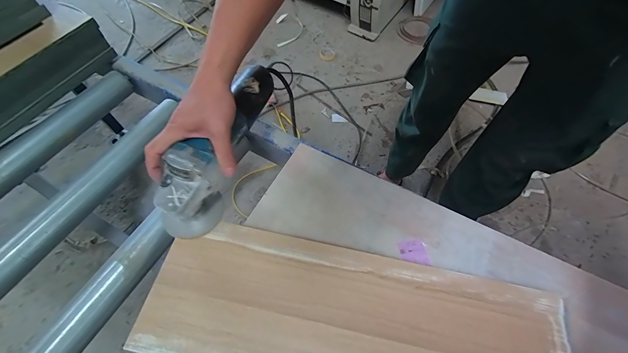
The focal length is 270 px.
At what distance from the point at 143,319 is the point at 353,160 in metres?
0.986

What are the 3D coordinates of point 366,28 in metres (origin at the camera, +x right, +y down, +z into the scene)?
(0.307, -0.866, 1.597)

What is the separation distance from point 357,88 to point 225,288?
4.176ft

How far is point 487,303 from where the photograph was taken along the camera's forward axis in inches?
14.31

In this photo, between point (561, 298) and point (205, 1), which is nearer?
point (561, 298)

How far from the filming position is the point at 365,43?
1613mm

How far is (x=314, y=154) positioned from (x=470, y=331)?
1.127 feet

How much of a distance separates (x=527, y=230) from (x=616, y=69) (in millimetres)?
863

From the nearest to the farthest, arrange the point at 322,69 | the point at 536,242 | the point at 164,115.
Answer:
the point at 164,115 < the point at 536,242 < the point at 322,69

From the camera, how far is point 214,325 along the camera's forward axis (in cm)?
34.7

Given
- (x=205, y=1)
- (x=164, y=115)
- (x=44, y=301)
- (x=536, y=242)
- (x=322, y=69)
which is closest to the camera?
(x=164, y=115)

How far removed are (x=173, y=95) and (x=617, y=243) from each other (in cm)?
162.4

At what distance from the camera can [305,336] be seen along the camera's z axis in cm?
34.4

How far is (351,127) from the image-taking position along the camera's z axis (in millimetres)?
1301

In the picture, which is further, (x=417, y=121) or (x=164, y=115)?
(x=417, y=121)

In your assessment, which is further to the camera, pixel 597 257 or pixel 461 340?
pixel 597 257

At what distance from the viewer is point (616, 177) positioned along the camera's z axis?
3.968ft

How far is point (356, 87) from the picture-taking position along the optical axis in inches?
56.33

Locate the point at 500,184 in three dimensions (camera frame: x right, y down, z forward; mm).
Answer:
(489, 22, 718)

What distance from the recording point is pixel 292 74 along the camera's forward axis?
142.2cm

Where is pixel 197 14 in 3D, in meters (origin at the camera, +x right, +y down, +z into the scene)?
(-0.719, -1.005, 1.690)

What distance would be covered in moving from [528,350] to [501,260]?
11.7 centimetres

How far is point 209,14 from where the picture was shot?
1700 millimetres
